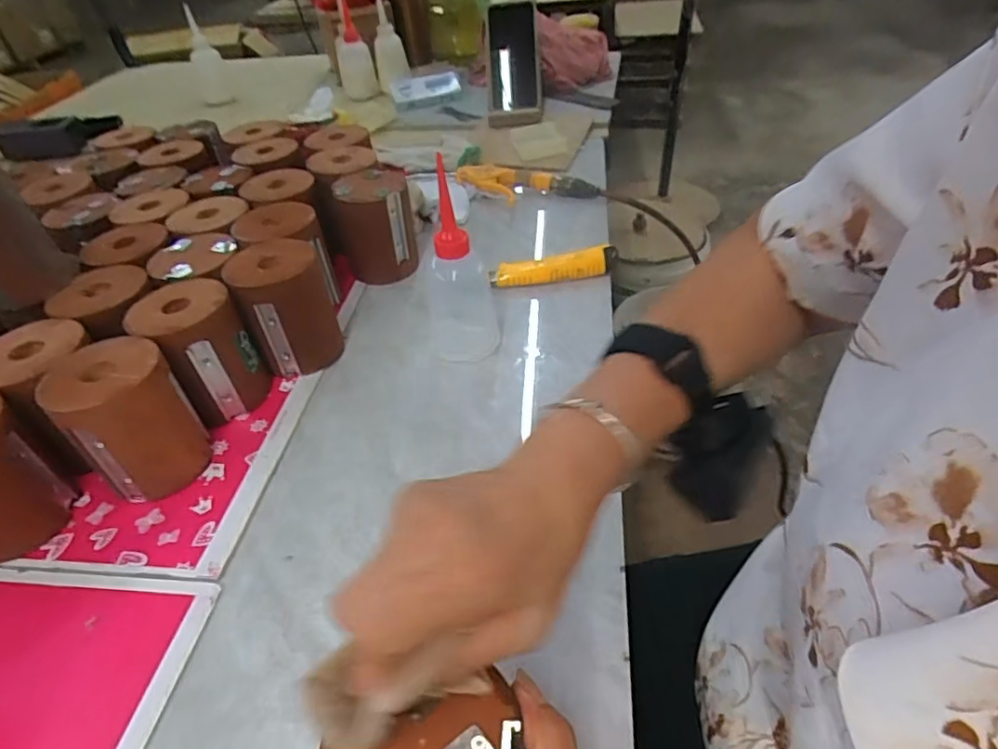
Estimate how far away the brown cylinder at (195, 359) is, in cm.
49.8
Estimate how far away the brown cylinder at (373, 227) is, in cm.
64.3
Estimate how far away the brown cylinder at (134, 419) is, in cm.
43.9
